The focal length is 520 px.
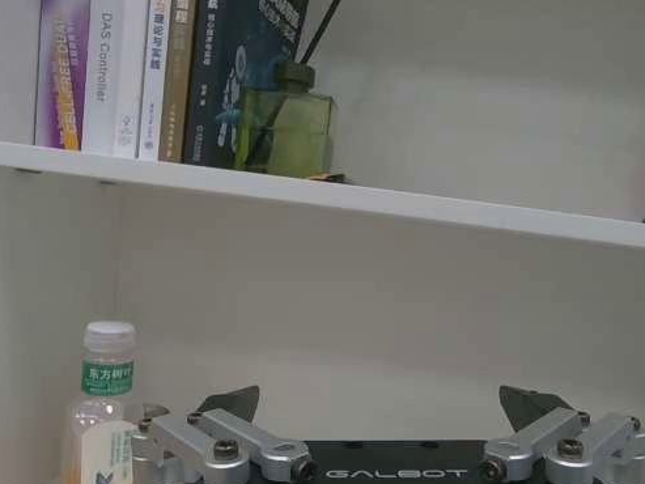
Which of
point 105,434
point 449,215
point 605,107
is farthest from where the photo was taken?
point 605,107

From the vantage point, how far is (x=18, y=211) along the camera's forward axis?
46.8 centimetres

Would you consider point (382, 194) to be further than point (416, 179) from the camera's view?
No

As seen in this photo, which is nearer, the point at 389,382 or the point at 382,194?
the point at 382,194

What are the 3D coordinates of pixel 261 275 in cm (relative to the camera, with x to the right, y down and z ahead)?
(-7.6, 4.3, 65.2)

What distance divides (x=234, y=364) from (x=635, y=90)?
0.595 metres

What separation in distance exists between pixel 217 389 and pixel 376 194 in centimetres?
38.5

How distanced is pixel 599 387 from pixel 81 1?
0.698m

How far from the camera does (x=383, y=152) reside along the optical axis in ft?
2.080

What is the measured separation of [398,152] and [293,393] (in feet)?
1.082

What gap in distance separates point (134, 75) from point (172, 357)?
35.7 cm

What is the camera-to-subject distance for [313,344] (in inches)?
25.58

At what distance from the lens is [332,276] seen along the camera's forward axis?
64.5cm

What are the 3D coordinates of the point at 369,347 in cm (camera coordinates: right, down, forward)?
(6.0, 13.4, 64.4)

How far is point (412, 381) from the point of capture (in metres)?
0.641

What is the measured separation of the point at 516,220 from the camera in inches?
15.28

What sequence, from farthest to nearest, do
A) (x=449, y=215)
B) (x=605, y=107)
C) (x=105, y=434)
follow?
(x=605, y=107) > (x=105, y=434) > (x=449, y=215)

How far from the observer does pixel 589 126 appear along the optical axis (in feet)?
2.006

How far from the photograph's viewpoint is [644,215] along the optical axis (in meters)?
0.609

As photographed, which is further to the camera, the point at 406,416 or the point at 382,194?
the point at 406,416

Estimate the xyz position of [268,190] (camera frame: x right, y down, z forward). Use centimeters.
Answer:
(-4.1, -3.9, 40.3)

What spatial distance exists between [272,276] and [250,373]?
128 millimetres

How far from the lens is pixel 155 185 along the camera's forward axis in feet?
1.379
